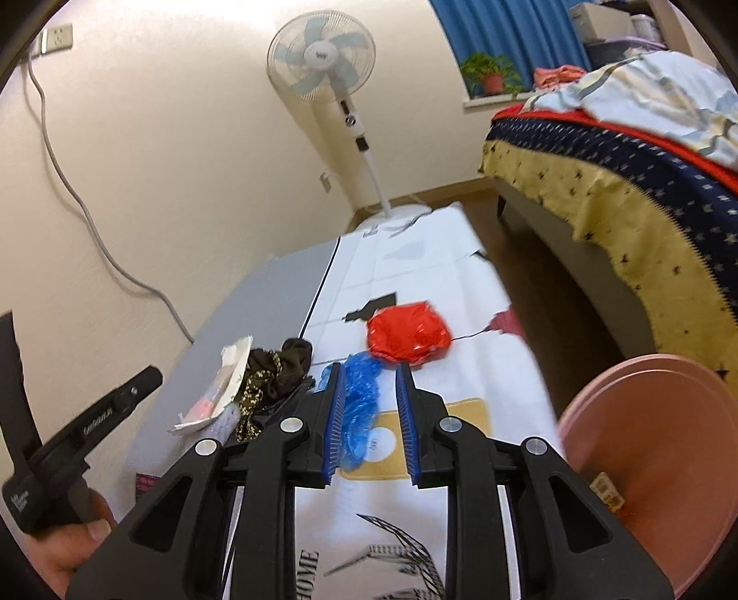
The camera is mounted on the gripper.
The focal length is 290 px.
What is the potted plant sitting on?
The potted plant is sitting on the windowsill.
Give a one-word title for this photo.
Bedroom
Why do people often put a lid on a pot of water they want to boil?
The lid traps heat so the water boils faster.
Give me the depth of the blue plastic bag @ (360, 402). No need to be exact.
Roughly 21 centimetres
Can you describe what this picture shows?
A two-fingered gripper is held over a covered surface scattered with crumpled items, in a room with a bed and other household things.
